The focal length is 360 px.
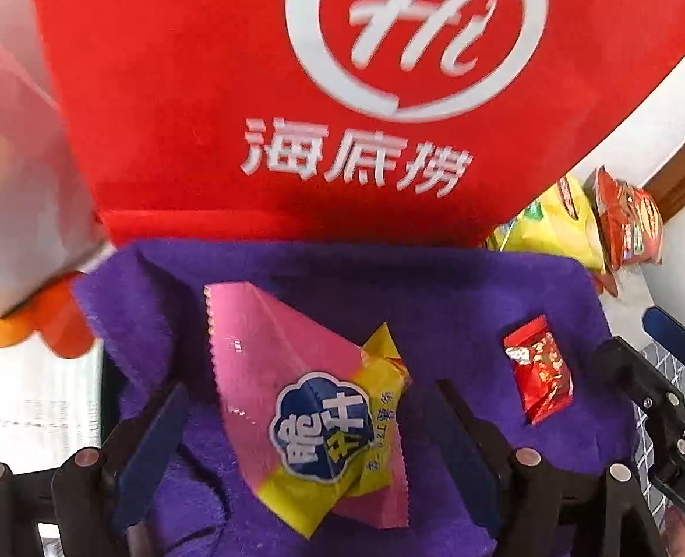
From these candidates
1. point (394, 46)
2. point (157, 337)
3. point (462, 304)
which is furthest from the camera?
point (462, 304)

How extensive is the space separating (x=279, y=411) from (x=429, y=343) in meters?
0.119

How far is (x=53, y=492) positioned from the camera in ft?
0.152

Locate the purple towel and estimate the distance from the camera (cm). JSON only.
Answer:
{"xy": [372, 286], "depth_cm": 20.0}

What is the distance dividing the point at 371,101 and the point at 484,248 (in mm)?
145

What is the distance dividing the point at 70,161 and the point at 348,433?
0.178 metres

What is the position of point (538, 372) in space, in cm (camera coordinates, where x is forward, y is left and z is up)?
(20.2, -12.9, -5.9)

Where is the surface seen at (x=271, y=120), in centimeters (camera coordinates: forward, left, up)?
(11.2, 2.3, 5.4)

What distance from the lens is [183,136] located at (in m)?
0.109

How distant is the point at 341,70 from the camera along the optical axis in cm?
9.9

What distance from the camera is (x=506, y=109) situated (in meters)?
0.118

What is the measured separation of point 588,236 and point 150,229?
35.5 cm

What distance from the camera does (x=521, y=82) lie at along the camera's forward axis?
106mm

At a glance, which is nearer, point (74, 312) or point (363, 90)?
point (363, 90)

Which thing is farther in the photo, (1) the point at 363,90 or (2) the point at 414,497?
(2) the point at 414,497

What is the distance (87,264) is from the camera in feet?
0.550

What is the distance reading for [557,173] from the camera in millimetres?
156

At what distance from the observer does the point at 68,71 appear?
0.069 metres
